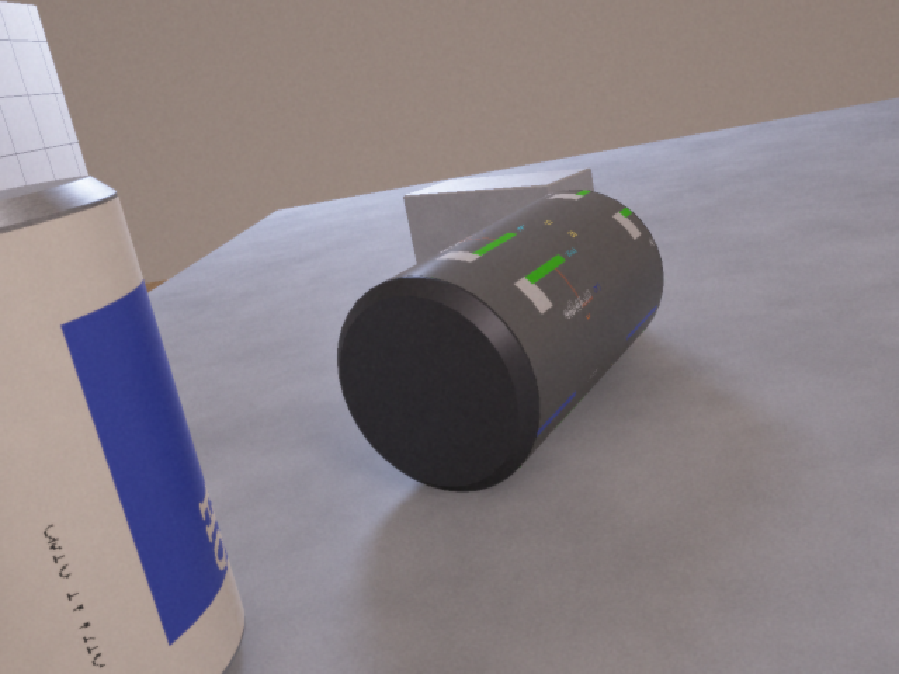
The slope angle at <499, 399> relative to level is 90 deg.
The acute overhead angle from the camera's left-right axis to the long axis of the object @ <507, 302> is 60 deg.
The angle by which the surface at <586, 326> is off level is 82 deg.
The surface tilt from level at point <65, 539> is 90 deg.
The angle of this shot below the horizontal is 17 deg.
